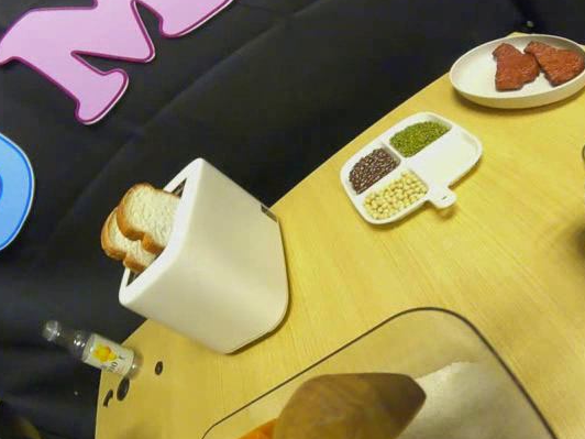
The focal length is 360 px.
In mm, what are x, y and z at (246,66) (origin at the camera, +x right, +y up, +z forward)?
(-77, 293, 536)

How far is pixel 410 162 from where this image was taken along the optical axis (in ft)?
1.261

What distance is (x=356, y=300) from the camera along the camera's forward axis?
1.079 ft

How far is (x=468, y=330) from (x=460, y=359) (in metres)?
0.027

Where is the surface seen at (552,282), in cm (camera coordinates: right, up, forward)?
(18.9, -4.4, 20.2)

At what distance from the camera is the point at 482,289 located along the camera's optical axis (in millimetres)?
242

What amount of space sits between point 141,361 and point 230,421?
315mm

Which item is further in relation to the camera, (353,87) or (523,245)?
(353,87)

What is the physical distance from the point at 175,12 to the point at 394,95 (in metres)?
0.430

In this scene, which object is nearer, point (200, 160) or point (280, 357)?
point (280, 357)

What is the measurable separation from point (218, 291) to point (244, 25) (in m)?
0.478

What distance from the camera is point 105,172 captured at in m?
0.547

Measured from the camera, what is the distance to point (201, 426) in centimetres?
34.8

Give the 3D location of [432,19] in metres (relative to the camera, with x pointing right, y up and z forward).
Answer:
(0.269, 0.472, 0.559)

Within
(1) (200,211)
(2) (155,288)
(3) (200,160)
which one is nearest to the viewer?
(2) (155,288)

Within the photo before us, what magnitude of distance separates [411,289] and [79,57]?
616mm

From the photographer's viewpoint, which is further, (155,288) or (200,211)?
(200,211)

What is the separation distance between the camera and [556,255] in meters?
0.211

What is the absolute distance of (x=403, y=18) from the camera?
0.549m

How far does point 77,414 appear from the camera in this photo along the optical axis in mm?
756

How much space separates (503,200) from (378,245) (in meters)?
0.139

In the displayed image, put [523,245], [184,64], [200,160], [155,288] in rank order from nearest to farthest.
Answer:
[523,245] → [155,288] → [200,160] → [184,64]

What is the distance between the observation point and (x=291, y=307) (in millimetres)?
389
